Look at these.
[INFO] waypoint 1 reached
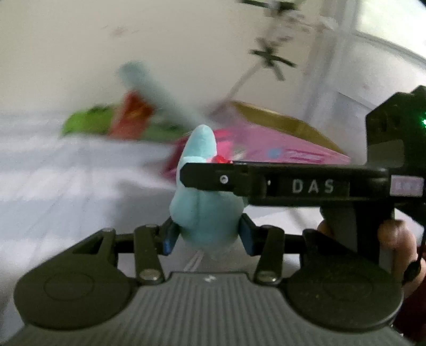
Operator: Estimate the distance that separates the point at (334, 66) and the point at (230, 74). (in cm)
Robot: Around 45 cm
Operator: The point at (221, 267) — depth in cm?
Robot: Around 19 cm
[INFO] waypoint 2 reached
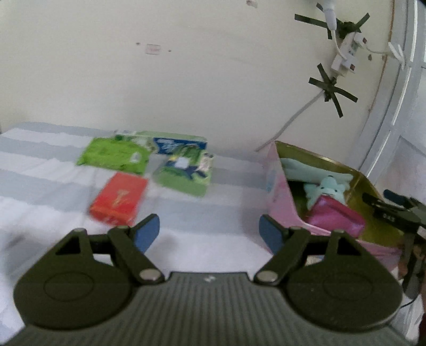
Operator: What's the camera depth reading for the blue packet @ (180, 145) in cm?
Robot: Around 40 cm
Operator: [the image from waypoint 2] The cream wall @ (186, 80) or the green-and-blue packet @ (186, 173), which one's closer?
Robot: The green-and-blue packet
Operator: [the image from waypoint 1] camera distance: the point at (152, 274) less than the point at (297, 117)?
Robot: Yes
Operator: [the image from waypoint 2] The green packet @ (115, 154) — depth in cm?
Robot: Around 31 cm
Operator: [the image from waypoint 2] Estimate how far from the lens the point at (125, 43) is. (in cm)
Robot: Around 32 cm
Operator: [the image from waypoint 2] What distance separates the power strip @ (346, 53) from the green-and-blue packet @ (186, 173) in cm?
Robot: Around 51 cm
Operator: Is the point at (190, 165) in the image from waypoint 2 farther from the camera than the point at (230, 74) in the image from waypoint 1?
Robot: No
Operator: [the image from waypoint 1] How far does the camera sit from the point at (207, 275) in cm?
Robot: Around 6 cm
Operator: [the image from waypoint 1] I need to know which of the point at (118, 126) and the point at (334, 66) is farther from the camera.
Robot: The point at (334, 66)
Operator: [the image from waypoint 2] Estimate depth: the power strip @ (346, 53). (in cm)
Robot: Around 35 cm
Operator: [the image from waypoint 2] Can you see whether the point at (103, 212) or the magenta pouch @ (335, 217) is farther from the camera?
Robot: The magenta pouch @ (335, 217)
